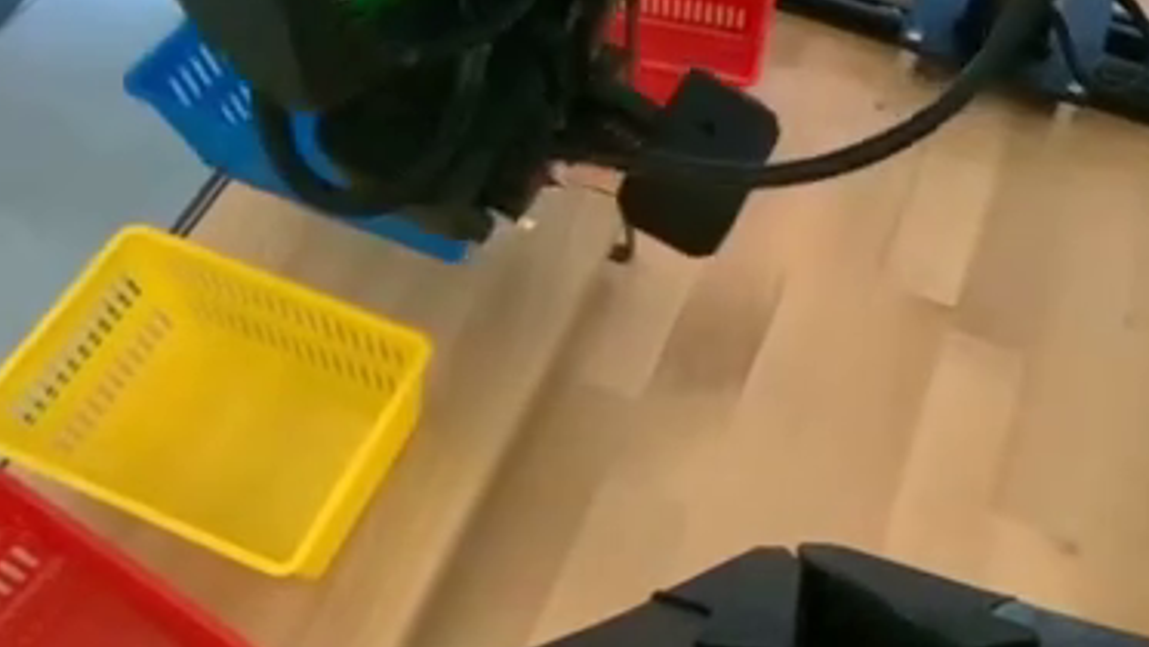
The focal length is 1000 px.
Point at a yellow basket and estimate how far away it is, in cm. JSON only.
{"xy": [207, 392], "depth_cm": 45.5}
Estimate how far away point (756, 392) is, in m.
0.539
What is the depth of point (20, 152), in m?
1.667
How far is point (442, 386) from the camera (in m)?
0.478
